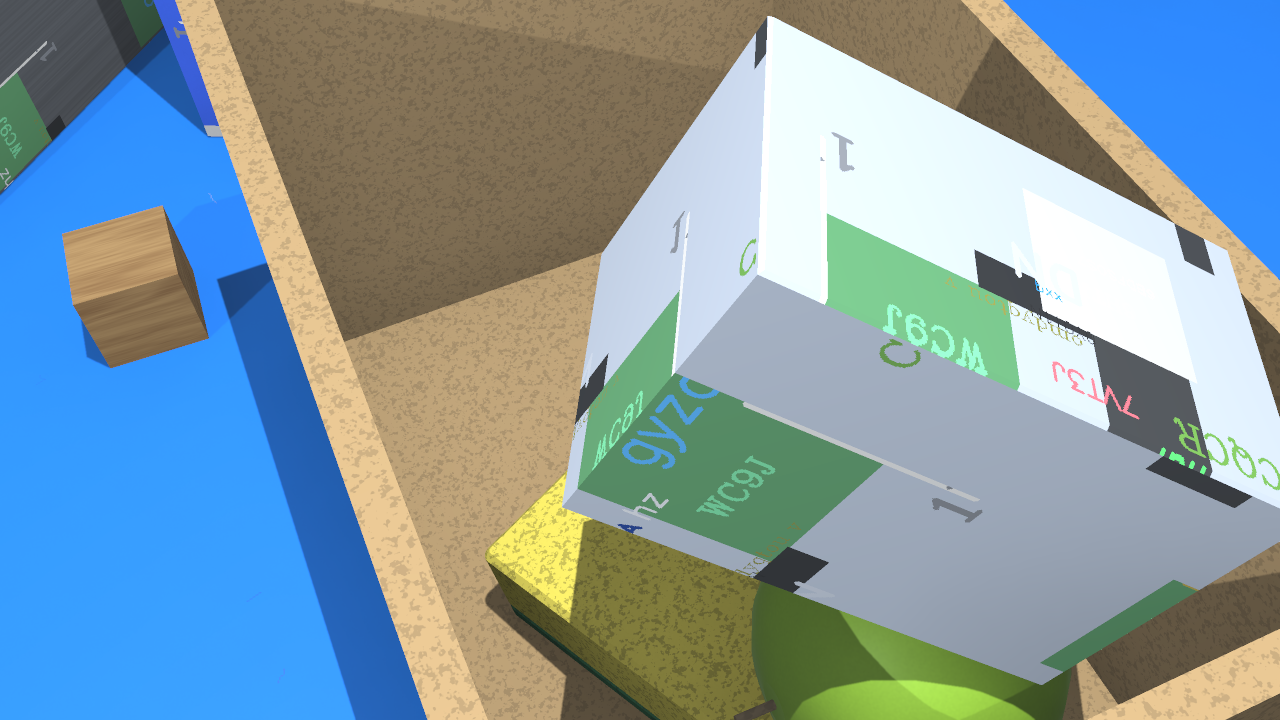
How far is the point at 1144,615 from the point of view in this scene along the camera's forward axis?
25.6 centimetres

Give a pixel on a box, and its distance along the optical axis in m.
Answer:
(920, 372), 0.211 m

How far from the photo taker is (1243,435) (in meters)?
0.235

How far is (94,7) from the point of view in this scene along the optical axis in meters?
0.578

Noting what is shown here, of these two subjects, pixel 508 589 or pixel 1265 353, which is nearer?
pixel 1265 353

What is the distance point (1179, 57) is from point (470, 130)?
332 millimetres

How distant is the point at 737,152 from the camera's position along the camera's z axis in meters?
0.230

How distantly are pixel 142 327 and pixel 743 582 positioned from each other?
0.837 ft

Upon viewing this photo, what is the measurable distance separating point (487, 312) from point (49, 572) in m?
0.178

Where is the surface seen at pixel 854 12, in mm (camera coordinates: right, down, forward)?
(66, -107, 406)

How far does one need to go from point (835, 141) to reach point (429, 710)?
12.3 cm

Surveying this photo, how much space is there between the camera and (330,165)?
1.424 ft

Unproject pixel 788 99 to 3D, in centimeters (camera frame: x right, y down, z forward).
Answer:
(2.6, -4.6, 23.0)

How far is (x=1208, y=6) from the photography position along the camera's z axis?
0.604 metres

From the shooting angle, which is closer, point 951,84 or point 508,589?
point 951,84

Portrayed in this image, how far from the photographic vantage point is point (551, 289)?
0.511m

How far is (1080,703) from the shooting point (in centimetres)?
40.2

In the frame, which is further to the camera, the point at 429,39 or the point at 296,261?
the point at 429,39
